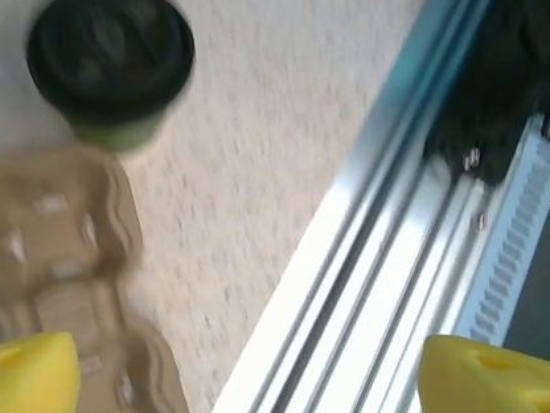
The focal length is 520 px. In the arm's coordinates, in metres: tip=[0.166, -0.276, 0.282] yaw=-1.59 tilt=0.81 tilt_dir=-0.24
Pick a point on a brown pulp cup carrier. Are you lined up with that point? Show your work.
Brown pulp cup carrier: at (62, 290)
Going straight down, the gripper lands at: (165, 341)
Offset right in the picture ≈ -0.062 m
Offset up in the picture ≈ 0.029 m
Picture right, in the arm's axes = (cos(yaw), sin(yaw)) = (cos(-1.59), sin(-1.59)) = (-0.019, -1.000)
Picture up, in the arm's axes = (-sin(yaw), cos(yaw)) = (1.000, -0.019)
Move = offset right · picture right + offset up · picture up = -0.062 · (-0.019, -1.000) + 0.029 · (1.000, -0.019) = (0.030, 0.061) m
New position = tip + move = (0.166, -0.276) + (0.030, 0.061) = (0.196, -0.215) m
Length of the move = √(0.030² + 0.061²) = 0.068 m
Lined up (within 0.02 m)? 0.068 ≥ 0.02, so no
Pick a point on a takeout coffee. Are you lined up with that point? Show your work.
Takeout coffee: at (111, 52)
Going straight down, the gripper lands at: (165, 341)
Offset right in the picture ≈ -0.040 m
Offset up in the picture ≈ 0.143 m
Picture right, in the arm's axes = (cos(yaw), sin(yaw)) = (cos(-1.59), sin(-1.59)) = (-0.019, -1.000)
Picture up, in the arm's axes = (-sin(yaw), cos(yaw)) = (1.000, -0.019)
Move = offset right · picture right + offset up · picture up = -0.040 · (-0.019, -1.000) + 0.143 · (1.000, -0.019) = (0.144, 0.037) m
New position = tip + move = (0.166, -0.276) + (0.144, 0.037) = (0.310, -0.239) m
Length of the move = √(0.144² + 0.037²) = 0.149 m
Lined up (within 0.02 m)? 0.149 ≥ 0.02, so no
